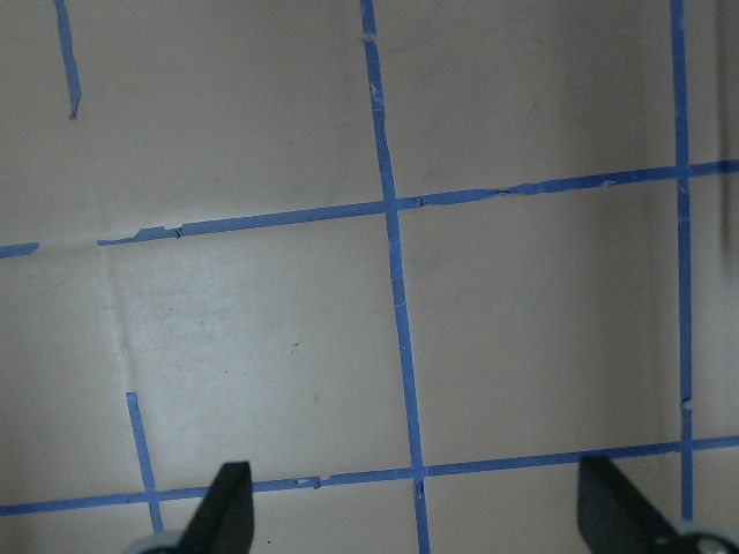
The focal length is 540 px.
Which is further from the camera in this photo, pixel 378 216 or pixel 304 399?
pixel 304 399

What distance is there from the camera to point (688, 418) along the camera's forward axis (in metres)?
0.46

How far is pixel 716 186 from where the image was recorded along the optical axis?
0.43 metres

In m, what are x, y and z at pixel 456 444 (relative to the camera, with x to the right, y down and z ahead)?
(0.075, 0.148, 0.474)

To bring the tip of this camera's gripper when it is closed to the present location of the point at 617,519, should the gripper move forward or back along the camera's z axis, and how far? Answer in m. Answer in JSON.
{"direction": "back", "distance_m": 0.038}

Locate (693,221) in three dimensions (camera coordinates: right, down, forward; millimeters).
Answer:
(261, -46, 435)

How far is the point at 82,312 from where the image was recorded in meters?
0.46

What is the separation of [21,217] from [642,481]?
0.58m

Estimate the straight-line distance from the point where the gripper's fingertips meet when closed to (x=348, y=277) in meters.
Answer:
0.30

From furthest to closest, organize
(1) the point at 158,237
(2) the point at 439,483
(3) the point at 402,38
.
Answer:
(2) the point at 439,483 → (1) the point at 158,237 → (3) the point at 402,38

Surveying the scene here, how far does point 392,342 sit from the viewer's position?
46.0 cm

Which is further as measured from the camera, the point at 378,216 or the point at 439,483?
the point at 439,483

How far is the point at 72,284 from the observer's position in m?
0.46

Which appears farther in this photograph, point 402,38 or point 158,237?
point 158,237

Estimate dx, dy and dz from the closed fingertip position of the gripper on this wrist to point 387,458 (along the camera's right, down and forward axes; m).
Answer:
(0.002, 0.104, 0.318)

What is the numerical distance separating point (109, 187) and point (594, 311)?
0.42 m

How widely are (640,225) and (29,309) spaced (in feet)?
1.71

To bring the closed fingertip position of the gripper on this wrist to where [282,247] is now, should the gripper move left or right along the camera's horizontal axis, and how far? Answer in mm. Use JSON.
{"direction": "left", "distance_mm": 87}

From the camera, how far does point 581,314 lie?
0.45 meters

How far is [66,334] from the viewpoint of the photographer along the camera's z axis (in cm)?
46.6

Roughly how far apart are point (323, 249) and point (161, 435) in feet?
0.74

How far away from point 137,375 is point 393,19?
36.6cm

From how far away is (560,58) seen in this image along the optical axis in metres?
0.42

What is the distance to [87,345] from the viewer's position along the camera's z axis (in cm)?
46.7

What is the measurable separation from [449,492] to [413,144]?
306mm

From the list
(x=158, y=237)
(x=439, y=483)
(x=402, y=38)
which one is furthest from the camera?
(x=439, y=483)

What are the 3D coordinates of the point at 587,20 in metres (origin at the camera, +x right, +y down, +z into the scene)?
(0.165, -0.198, 0.412)
